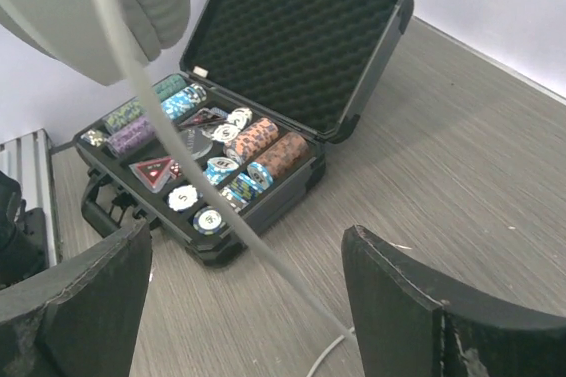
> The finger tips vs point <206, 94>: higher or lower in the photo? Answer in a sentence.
In the photo, the finger tips appear lower than point <206, 94>.
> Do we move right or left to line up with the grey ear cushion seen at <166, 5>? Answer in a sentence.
To bring the tool in line with the grey ear cushion seen at <166, 5>, nudge it left.
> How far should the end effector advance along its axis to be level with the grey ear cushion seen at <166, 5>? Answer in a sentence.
Depth-wise, along the approach, the grey ear cushion seen at <166, 5> lies in front of the fingers by 0.038 meters.
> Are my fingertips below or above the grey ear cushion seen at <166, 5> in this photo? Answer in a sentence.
In the photo, the fingertips are below the grey ear cushion seen at <166, 5>.
